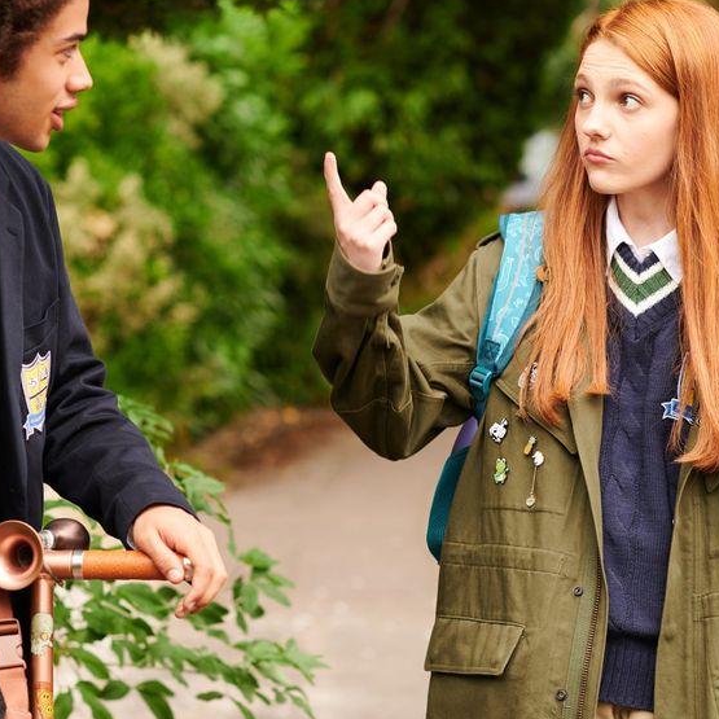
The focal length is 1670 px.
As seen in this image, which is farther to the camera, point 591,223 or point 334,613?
point 334,613

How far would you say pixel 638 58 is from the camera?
2.79 metres

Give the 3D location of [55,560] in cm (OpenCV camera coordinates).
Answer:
(-40, 26, 221)

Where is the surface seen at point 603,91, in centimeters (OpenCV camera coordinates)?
(41, -45, 281)

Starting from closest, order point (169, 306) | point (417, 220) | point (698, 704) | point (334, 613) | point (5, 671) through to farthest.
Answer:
point (5, 671) < point (698, 704) < point (334, 613) < point (169, 306) < point (417, 220)

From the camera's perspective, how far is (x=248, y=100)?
1035 centimetres

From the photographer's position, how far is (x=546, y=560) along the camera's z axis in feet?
8.98

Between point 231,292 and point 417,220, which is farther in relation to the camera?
point 417,220

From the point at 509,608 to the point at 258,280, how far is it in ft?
26.4

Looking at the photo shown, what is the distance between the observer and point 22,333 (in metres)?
2.37

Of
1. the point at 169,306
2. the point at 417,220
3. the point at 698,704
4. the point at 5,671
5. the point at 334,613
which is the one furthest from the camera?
the point at 417,220

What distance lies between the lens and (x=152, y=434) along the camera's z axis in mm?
4081

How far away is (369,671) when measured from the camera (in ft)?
21.4

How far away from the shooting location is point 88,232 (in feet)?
28.5

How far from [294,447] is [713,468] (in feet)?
27.6

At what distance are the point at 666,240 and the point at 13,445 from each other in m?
1.19

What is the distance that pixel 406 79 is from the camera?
12.9m

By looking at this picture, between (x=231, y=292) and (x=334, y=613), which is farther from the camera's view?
(x=231, y=292)

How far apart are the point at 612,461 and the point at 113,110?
708cm

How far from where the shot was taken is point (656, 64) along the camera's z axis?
2.79 meters

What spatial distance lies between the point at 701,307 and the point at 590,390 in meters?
0.24

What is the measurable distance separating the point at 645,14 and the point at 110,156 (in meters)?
6.82

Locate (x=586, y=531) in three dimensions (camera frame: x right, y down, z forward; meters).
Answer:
(0.37, 0.28, 2.74)
